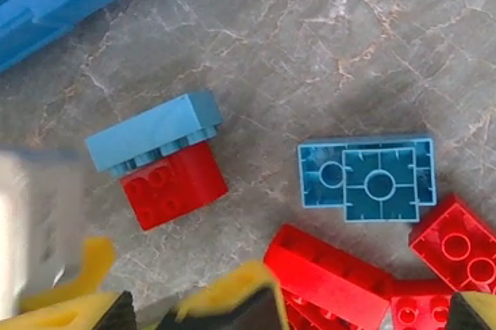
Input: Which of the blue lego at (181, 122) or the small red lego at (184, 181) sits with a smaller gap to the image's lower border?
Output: the small red lego
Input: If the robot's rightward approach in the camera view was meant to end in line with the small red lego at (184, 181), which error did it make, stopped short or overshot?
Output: overshot
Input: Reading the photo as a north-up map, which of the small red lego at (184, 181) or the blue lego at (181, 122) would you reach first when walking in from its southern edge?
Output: the small red lego
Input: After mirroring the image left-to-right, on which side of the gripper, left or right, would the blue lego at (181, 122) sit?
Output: right
